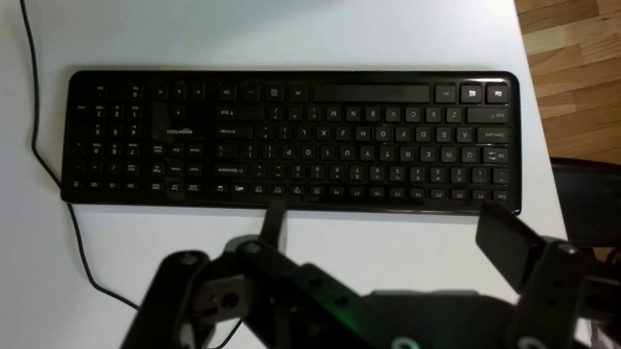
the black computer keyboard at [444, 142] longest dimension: 447 mm
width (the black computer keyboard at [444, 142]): 134 mm
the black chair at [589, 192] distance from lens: 400 mm
